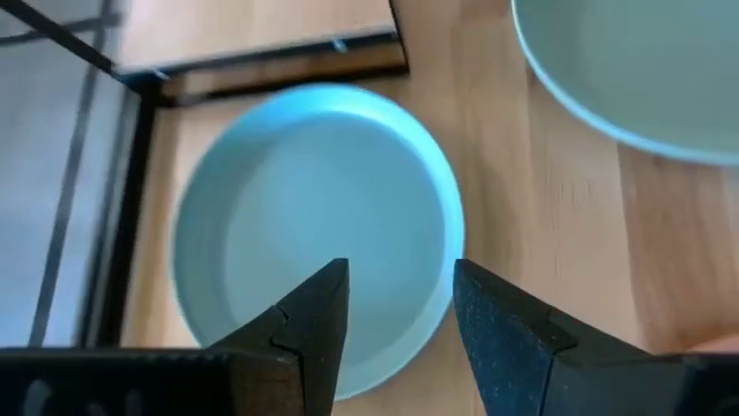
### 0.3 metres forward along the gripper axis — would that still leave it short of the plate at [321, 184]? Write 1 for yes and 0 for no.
0

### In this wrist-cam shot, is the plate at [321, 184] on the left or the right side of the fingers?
Left

